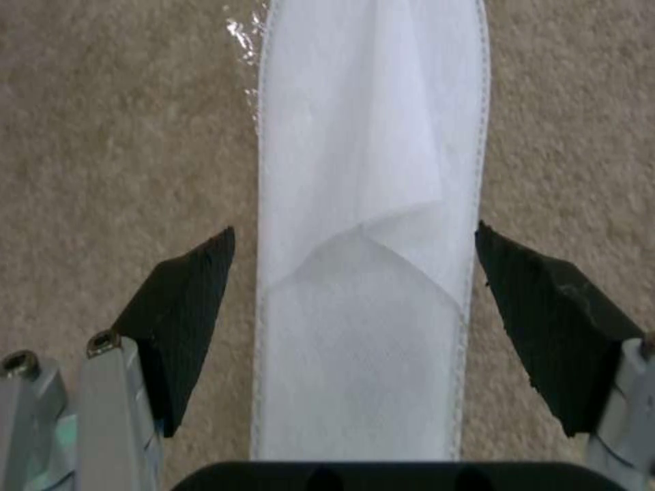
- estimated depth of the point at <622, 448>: 0.071 m
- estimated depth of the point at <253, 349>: 0.158 m
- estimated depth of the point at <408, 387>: 0.145 m
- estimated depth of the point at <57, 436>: 0.074 m
